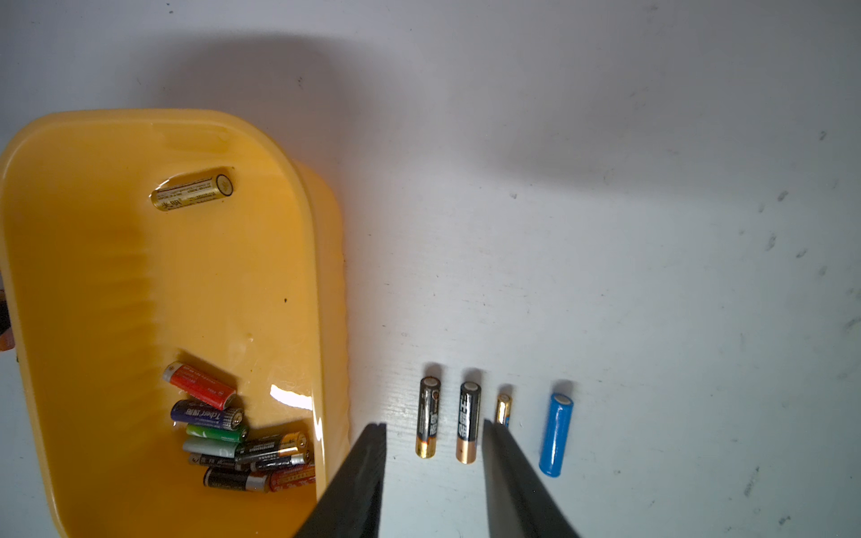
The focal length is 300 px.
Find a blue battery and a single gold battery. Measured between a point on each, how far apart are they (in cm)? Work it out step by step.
Blue battery: at (556, 433), depth ≈ 19.1 cm
Single gold battery: at (190, 189), depth ≈ 18.9 cm
Offset in the image plane ≈ 27.1 cm
Depth offset = 19.1 - 18.9 = 0.2 cm
Straight-line distance = sqrt(offset in the image plane^2 + depth offset^2) = sqrt(27.1^2 + 0.2^2) = 27.1 cm
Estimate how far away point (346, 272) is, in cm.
20.0
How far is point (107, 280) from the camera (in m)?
0.181
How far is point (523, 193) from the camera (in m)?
0.183
